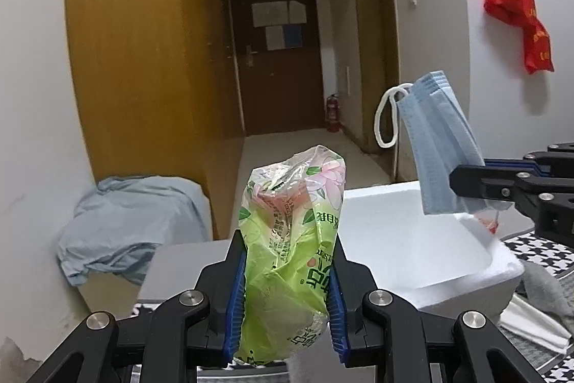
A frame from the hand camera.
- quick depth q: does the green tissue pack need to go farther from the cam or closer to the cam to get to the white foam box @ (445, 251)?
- farther
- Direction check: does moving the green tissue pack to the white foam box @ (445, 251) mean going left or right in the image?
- right
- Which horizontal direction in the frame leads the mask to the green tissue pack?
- left
